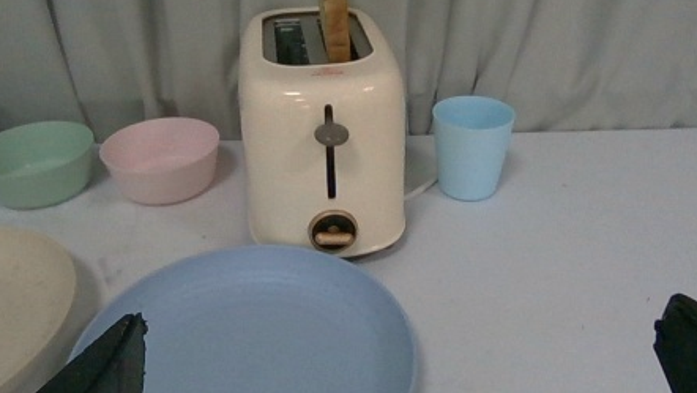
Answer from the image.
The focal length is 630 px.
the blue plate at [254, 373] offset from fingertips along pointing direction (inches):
8.9
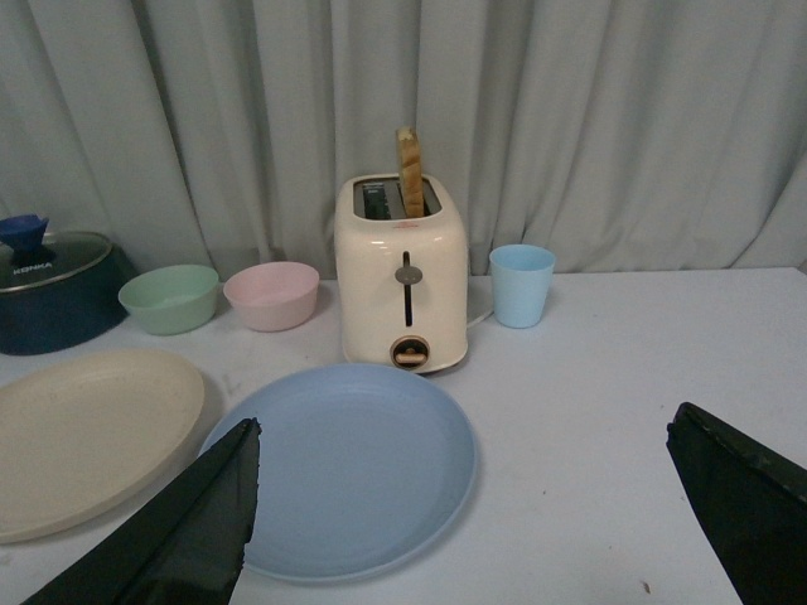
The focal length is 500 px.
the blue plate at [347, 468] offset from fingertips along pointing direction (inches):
8.8
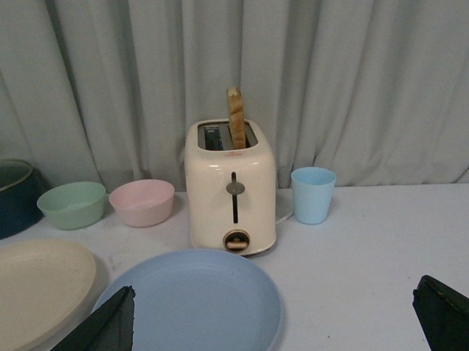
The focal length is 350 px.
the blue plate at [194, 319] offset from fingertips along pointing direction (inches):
8.8
